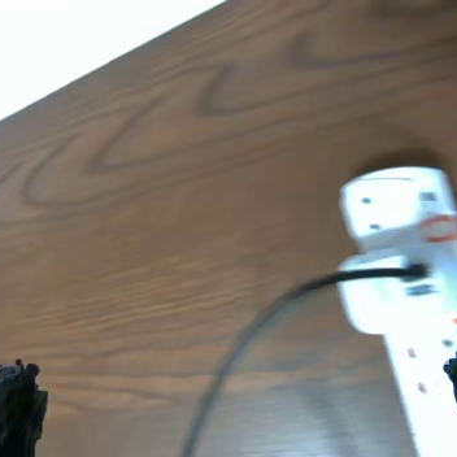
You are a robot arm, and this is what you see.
* **forward distance from the fingertips along the gripper's axis to the white adapter:** 13.4 centimetres
